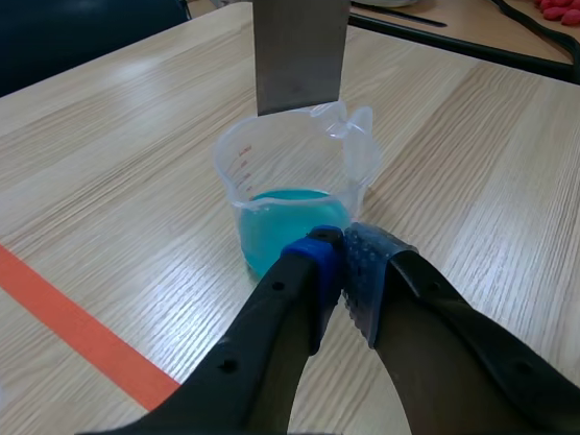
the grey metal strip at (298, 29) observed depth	18.0 cm
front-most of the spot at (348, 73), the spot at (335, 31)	the spot at (335, 31)
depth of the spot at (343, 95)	45.9 cm
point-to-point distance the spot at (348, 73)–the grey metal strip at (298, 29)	33.7 cm
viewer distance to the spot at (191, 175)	35.9 cm
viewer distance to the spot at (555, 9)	62.1 cm
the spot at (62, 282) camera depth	28.0 cm
